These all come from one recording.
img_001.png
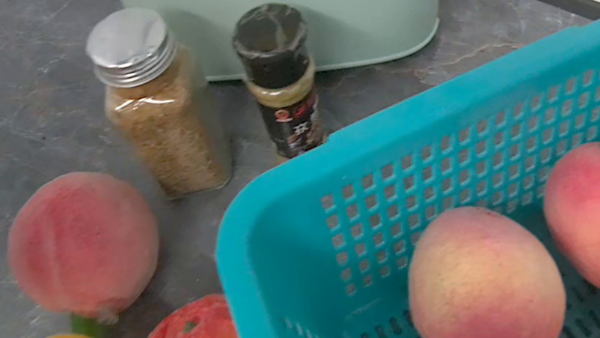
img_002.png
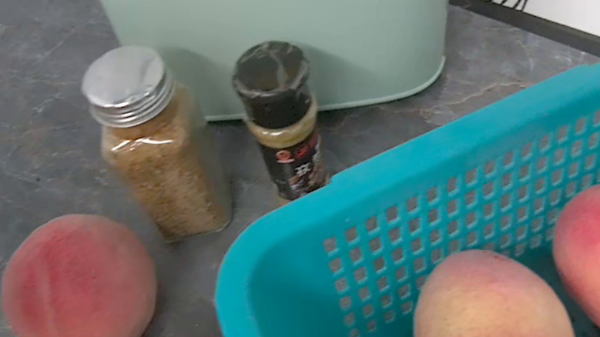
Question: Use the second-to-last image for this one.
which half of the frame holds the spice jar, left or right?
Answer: left

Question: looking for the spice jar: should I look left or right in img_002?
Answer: left

